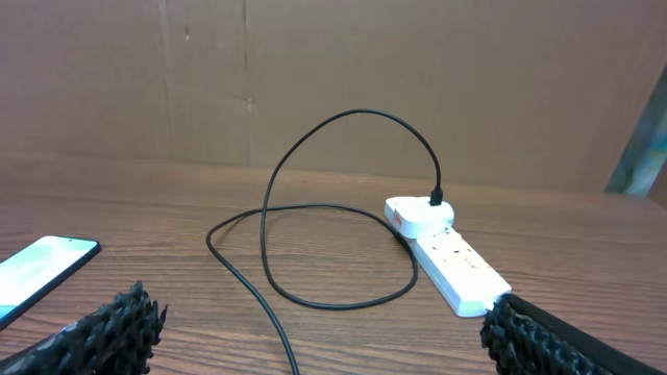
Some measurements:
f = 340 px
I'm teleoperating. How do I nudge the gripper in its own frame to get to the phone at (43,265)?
30.5 centimeters to the left / 15.2 centimeters down / 21.3 centimeters forward
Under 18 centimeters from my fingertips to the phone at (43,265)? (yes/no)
no
